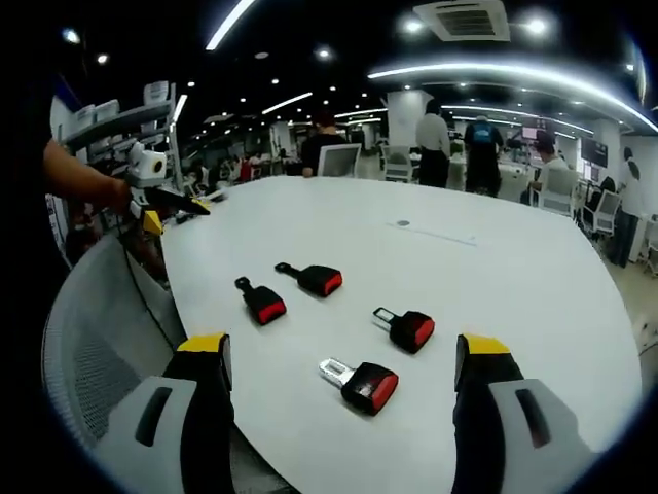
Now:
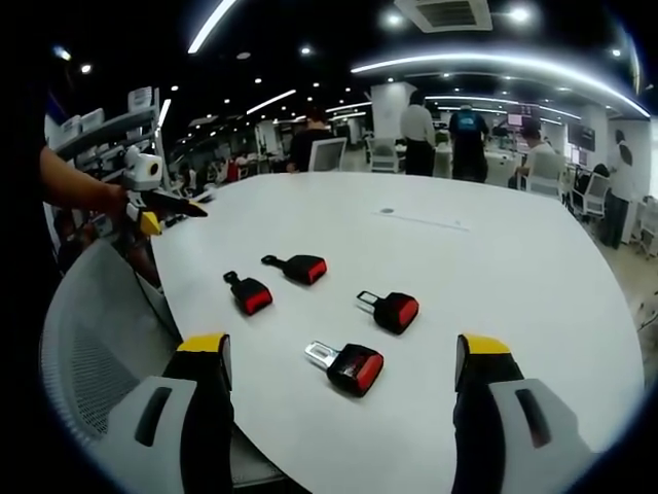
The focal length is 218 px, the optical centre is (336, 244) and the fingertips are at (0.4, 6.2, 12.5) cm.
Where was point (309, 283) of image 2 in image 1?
[324, 295]
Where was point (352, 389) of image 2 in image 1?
[365, 407]
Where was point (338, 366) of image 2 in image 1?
[354, 385]
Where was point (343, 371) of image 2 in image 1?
[358, 390]
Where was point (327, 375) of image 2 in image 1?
[341, 392]
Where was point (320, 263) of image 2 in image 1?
[336, 276]
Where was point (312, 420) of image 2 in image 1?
[323, 435]
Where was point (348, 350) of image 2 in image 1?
[364, 369]
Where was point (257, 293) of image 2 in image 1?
[271, 303]
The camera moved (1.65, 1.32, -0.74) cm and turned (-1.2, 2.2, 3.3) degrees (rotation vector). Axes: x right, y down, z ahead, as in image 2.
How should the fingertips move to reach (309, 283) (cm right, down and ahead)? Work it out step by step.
In image 1: (324, 295)
Lens distortion: small
With the camera's turn undone = (324, 295) rotated by (1.2, -2.2, -3.3) degrees = (318, 291)
Disparity in x = 318 - 309 = 9 px, too small to triangulate
Depth ≈ 36.7 cm
Right of the camera = (x - centre x) * depth / focal length = (309 - 336) * 36.7 / 218 = -4.5 cm
Down from the camera = (y - centre y) * depth / focal length = (283 - 244) * 36.7 / 218 = 6.6 cm
Offset = (right, down, depth) - fingertips = (-4.5, 6.6, 36.7) - (0.4, 6.2, 12.5) = (-4.9, 0.4, 24.2) cm
Between the fingers? no
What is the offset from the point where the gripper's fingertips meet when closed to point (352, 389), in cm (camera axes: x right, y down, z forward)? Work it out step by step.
In image 1: (365, 407)
Lens distortion: too large to triangulate
Depth ≈ 18.7 cm
Right of the camera ≈ 1.6 cm
Down from the camera ≈ 14.9 cm
Offset = (right, down, depth) - fingertips = (1.6, 14.9, 18.7) - (0.4, 6.2, 12.5) = (1.2, 8.7, 6.2) cm
Between the fingers? no
